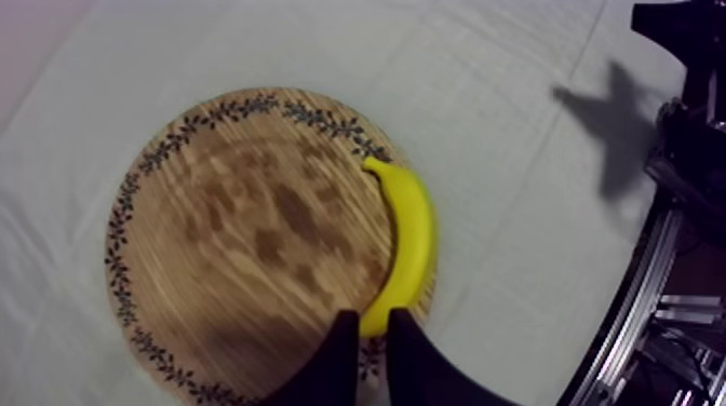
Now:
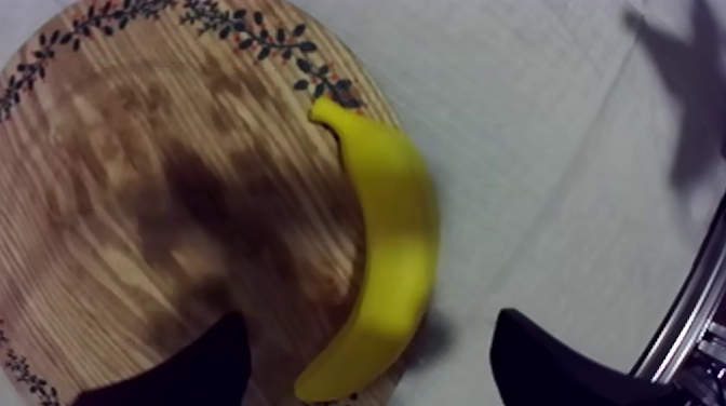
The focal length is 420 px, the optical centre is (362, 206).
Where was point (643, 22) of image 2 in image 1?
[567, 92]
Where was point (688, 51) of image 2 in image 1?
[608, 107]
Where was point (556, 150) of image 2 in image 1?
[511, 181]
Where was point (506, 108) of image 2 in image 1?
[475, 158]
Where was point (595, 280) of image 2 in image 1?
[551, 264]
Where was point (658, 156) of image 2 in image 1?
[587, 178]
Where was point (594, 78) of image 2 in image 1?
[533, 134]
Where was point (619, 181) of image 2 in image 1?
[558, 197]
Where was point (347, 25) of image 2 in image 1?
[379, 116]
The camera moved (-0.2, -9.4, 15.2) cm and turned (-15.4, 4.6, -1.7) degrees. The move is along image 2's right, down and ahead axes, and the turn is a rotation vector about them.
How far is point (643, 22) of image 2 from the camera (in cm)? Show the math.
In image 1: (567, 92)
Lens distortion: too large to triangulate
Estimated depth ≈ 23.1 cm
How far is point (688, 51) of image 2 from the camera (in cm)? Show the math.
In image 1: (608, 107)
Lens distortion: too large to triangulate
Estimated depth ≈ 23.3 cm
